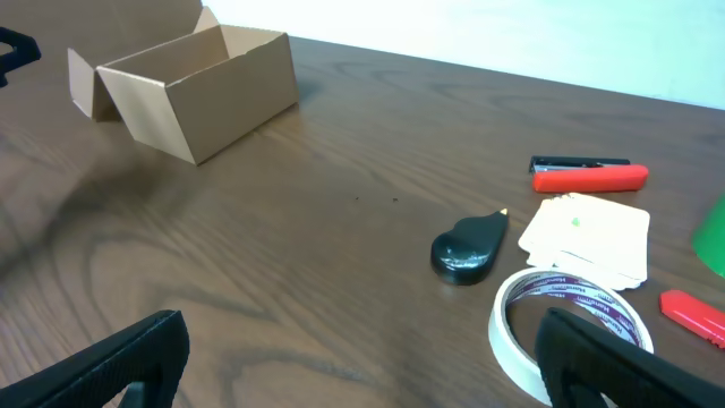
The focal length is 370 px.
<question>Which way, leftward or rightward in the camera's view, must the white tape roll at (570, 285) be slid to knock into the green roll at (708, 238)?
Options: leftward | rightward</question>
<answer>rightward</answer>
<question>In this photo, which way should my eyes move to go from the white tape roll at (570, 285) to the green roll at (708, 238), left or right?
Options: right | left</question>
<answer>right</answer>
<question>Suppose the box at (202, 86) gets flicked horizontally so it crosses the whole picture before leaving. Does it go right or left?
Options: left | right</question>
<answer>right</answer>
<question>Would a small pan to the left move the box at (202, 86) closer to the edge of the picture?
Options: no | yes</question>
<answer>no</answer>
